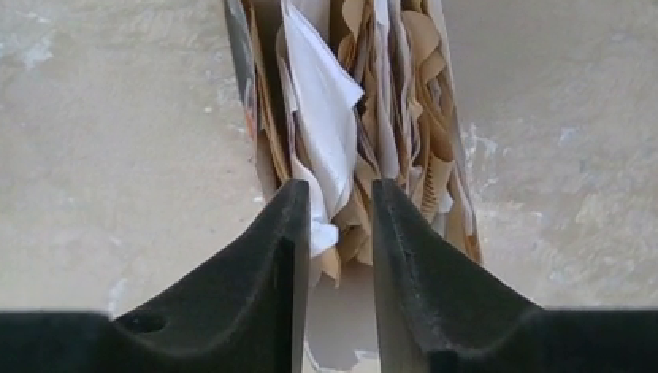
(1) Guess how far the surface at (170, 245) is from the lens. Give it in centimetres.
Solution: 33.6 centimetres.
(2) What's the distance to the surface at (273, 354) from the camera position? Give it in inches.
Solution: 3.5 inches.
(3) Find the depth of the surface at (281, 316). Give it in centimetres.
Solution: 9.8 centimetres.
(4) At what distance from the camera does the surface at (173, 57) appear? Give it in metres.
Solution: 0.305 metres.
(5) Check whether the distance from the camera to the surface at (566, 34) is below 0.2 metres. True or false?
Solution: False.
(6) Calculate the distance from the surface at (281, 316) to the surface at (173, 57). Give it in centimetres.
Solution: 22.9 centimetres.
